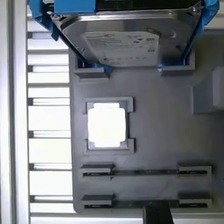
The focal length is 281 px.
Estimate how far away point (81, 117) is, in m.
0.330
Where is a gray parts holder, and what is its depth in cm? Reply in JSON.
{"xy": [171, 134], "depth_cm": 32.6}
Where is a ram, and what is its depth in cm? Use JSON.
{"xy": [146, 172], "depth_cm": 32.4}
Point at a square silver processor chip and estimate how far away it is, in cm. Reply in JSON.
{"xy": [107, 126], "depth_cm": 31.5}
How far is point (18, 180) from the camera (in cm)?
34.3
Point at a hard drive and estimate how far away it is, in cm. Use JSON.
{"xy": [125, 38], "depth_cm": 22.1}
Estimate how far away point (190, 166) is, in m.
0.309
